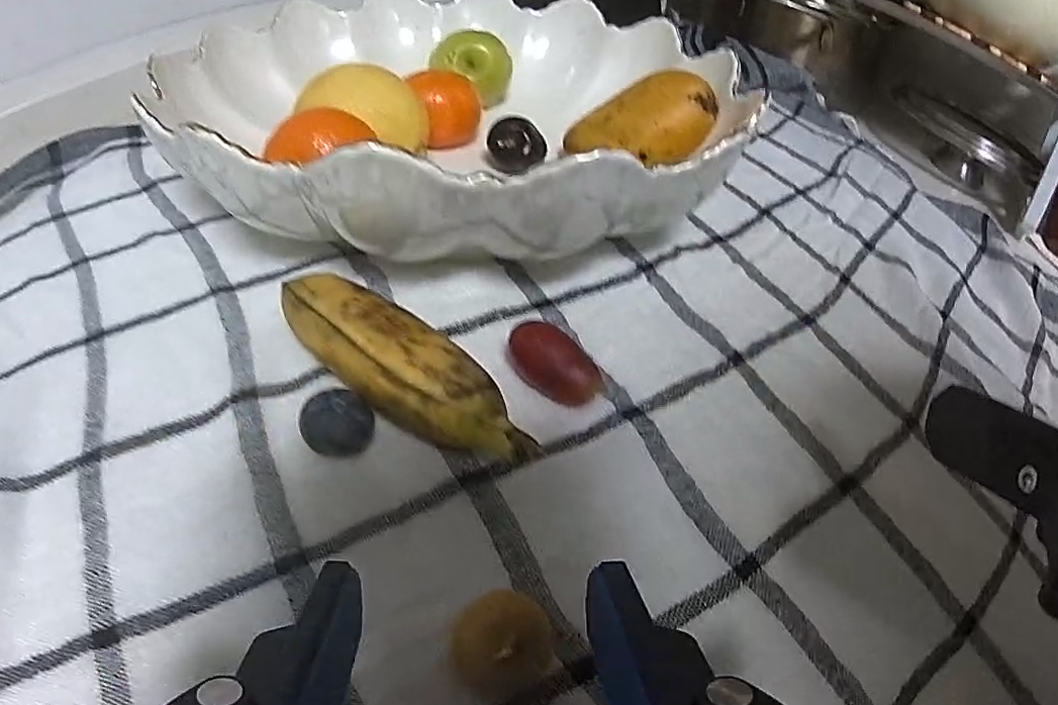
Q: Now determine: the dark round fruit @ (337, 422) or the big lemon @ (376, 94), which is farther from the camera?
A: The big lemon.
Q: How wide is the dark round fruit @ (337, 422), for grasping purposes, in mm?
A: About 21 mm.
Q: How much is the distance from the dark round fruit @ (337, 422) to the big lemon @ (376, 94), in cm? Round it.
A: About 14 cm.
